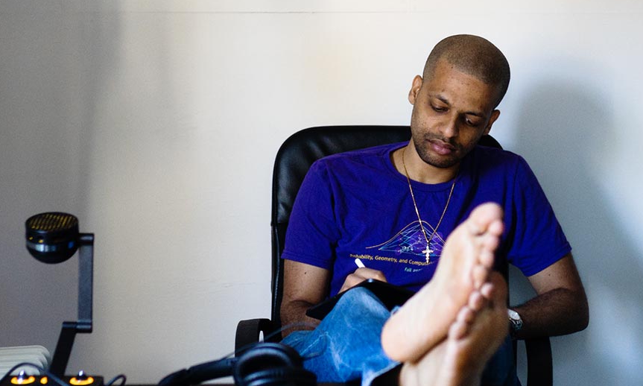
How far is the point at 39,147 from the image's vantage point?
8.61 ft

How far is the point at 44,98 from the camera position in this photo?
261 centimetres

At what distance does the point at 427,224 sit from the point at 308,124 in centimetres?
48

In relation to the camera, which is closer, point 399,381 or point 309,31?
point 399,381

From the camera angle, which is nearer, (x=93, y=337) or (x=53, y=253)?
(x=53, y=253)

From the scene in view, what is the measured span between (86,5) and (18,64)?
0.22 meters

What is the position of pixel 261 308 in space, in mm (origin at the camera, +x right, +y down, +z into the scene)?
(-149, 288, 2697)

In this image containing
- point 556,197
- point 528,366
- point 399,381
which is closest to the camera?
point 399,381

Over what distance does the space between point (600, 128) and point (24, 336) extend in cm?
153

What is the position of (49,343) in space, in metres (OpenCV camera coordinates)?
(-0.68, 0.38, 2.71)

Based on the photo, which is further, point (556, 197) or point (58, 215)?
point (556, 197)

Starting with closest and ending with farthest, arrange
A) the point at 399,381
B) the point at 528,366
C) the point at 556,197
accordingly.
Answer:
the point at 399,381, the point at 528,366, the point at 556,197

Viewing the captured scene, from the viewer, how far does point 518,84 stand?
2619 mm

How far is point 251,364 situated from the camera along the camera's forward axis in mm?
1507

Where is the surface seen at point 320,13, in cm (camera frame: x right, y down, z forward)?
(0, -44, 259)

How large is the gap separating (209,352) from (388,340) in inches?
52.1

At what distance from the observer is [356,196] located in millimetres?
2306

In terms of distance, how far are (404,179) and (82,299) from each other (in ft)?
2.81

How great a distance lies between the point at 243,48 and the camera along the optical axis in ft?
8.52

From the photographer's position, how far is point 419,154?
2.27 metres

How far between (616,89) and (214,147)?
1001 millimetres

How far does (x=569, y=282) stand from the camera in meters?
2.36

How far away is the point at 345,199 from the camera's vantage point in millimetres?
2308
